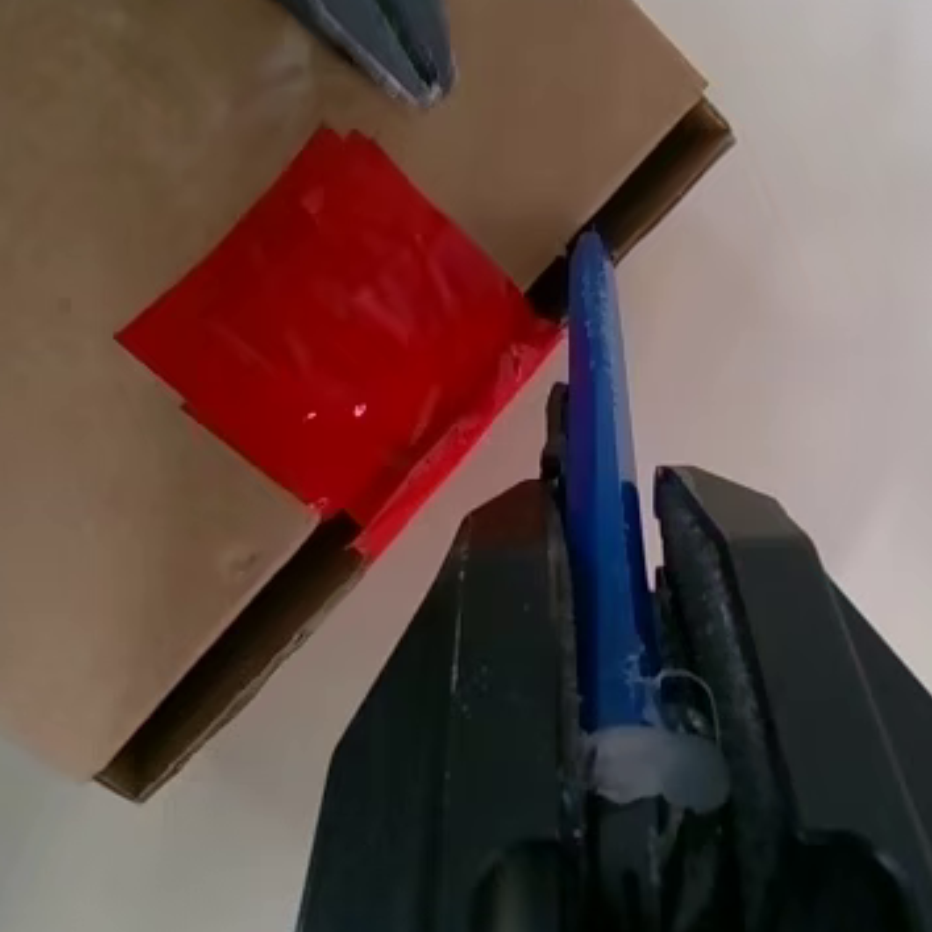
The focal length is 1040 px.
Estimate the distance that separates the tape and the blue cutter. Answer in inches. No need to be exact.
2 inches
Measured side to side, is the tape larger than 3 inches? Answer yes or no.
No
What's the distance to the tape from the camera position? Answer in inches. No need to be exact.
5 inches
